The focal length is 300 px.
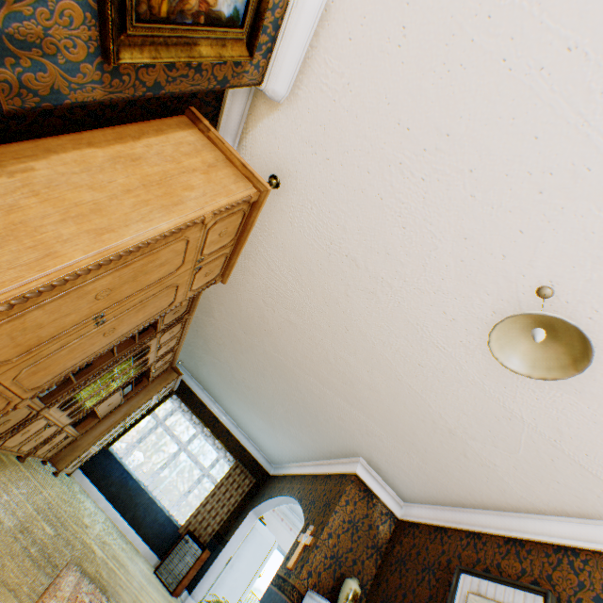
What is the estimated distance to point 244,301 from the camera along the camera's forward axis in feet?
15.5

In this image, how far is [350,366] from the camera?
13.1ft

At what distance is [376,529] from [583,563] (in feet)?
9.03

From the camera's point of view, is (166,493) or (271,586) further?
(166,493)

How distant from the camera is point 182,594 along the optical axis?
6.46 meters

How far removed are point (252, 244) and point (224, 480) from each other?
6.70 m

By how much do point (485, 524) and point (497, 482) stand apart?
79 centimetres

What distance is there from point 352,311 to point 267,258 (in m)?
1.28

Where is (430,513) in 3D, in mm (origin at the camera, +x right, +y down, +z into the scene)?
(1966, 3234, 4609)

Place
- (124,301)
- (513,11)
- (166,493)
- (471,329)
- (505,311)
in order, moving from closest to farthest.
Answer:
(513,11) → (124,301) → (505,311) → (471,329) → (166,493)

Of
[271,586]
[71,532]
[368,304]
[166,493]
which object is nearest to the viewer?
[368,304]

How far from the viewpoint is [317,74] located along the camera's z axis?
2324 millimetres

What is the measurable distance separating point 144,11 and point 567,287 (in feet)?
9.70

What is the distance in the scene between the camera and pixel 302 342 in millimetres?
4371

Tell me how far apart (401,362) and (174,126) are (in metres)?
3.13

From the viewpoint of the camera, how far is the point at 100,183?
1.81 metres

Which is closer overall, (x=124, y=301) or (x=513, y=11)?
(x=513, y=11)

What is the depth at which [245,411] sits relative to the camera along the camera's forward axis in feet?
24.4

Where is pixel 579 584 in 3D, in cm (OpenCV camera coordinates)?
(259, 263, 280)

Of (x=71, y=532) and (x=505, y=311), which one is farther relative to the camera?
(x=71, y=532)

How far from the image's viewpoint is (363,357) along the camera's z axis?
148 inches

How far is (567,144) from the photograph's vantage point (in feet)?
5.67

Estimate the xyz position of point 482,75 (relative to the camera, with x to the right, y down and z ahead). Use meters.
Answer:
(1.07, -1.34, 1.79)
